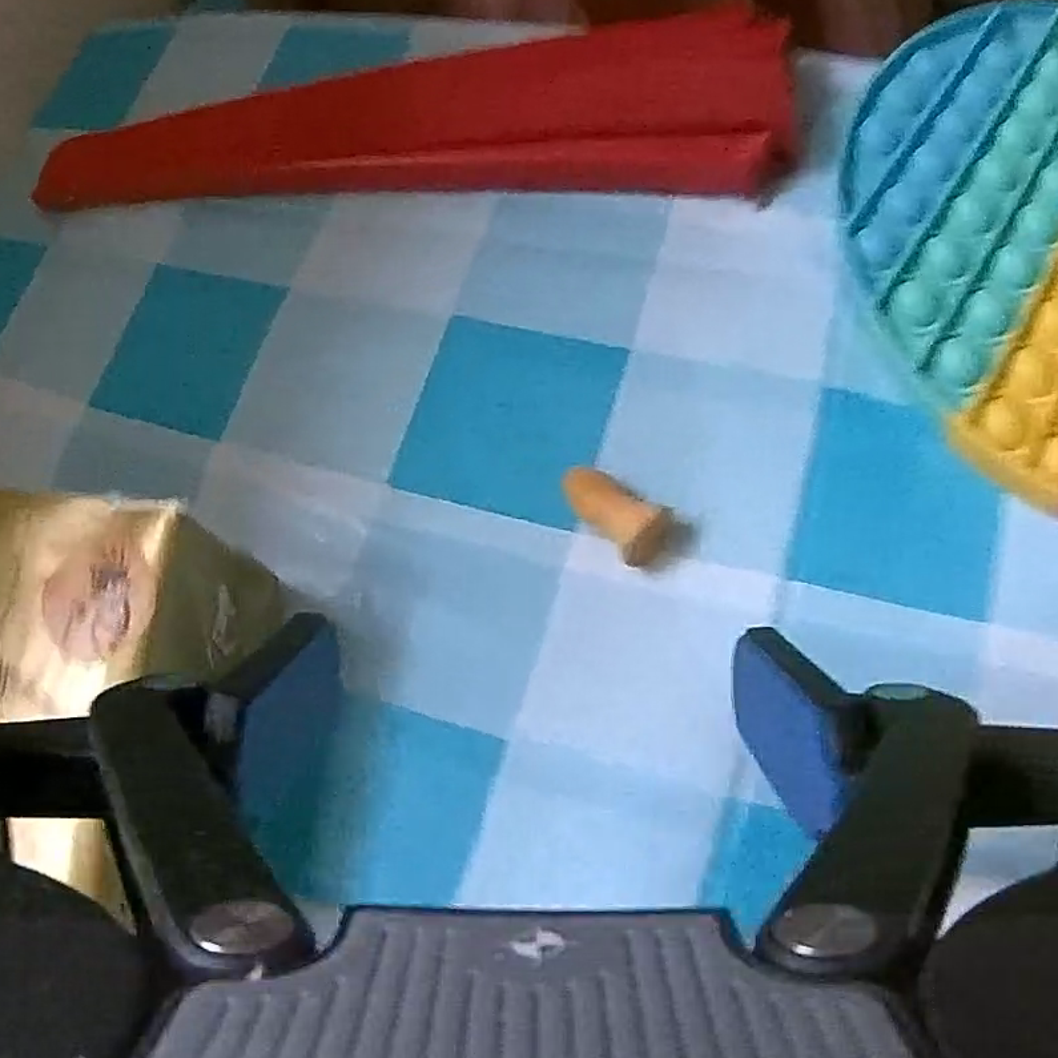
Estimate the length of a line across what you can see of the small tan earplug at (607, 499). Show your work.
Physical size ~ 3.1 cm
Edge pixels: (573, 467), (662, 551)
Apparent size = sqrt((662 - 573)**2 + (551 - 467)**2) = 122 px
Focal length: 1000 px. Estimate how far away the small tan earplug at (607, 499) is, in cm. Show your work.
Distance = focal length * physical size / apparent size = 1000 * 3.1 / 122 = 25.4 cm
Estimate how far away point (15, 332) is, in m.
0.31
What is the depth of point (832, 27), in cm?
64.3
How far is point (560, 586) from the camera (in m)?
0.25
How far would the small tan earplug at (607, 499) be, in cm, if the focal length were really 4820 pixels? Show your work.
Distance = focal length * physical size / apparent size = 4820 * 3.1 / 122 = 122.5 cm
